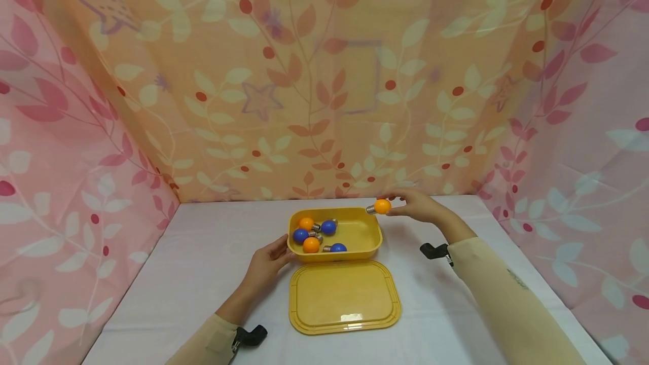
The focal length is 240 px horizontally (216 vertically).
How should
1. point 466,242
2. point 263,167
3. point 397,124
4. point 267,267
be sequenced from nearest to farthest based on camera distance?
point 466,242, point 267,267, point 397,124, point 263,167

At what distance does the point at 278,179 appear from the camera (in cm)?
74.8

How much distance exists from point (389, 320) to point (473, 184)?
576 millimetres

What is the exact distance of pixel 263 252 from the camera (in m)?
0.540

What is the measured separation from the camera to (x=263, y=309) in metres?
0.525

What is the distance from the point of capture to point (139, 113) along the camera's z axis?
0.568 meters

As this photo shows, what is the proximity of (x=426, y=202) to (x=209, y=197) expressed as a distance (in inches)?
26.35

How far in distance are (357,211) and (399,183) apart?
0.566ft

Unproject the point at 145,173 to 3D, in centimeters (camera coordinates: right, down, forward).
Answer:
(-47.9, -2.6, 63.0)

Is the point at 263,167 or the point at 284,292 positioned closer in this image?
the point at 284,292

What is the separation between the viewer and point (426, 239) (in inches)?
27.05

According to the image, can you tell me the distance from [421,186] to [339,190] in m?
0.273

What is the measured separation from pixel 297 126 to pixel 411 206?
357 millimetres

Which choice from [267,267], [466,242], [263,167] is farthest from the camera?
[263,167]

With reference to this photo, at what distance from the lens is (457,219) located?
0.477 metres

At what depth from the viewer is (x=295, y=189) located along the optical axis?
79.1 centimetres

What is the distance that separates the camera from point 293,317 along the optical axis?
20.27 inches

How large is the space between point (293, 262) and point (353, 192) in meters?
0.326

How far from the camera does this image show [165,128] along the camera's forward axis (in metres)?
0.598

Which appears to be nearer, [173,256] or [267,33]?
[267,33]

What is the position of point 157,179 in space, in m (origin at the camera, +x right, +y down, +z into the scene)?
(-0.484, -0.011, 0.683)

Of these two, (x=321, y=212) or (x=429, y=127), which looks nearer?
(x=429, y=127)

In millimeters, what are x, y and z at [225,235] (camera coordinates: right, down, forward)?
(-294, 174, 695)
